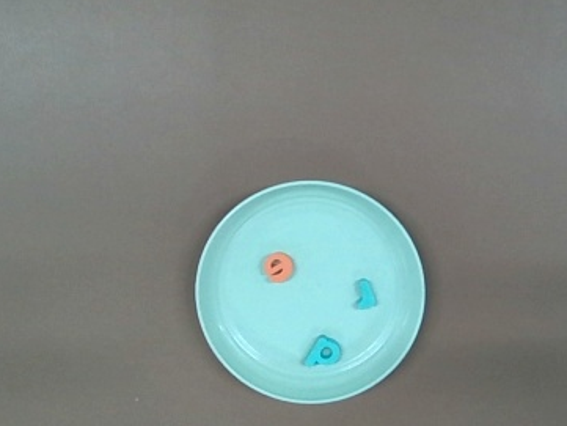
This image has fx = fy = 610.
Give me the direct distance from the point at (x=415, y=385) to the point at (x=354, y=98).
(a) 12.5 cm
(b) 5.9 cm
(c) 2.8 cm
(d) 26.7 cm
(d) 26.7 cm
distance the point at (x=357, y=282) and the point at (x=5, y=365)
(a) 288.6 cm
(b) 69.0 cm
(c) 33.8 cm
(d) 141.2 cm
(c) 33.8 cm
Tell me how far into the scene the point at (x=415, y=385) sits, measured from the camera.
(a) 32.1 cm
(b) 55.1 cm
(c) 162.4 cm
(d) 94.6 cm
(b) 55.1 cm
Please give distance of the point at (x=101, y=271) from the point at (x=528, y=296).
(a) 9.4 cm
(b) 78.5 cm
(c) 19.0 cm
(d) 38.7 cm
(d) 38.7 cm
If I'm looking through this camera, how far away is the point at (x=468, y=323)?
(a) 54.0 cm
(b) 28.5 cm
(a) 54.0 cm
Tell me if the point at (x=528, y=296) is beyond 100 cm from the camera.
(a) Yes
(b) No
(b) No
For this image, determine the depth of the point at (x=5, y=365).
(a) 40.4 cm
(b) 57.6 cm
(b) 57.6 cm
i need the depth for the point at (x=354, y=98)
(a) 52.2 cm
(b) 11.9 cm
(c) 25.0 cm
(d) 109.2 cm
(a) 52.2 cm
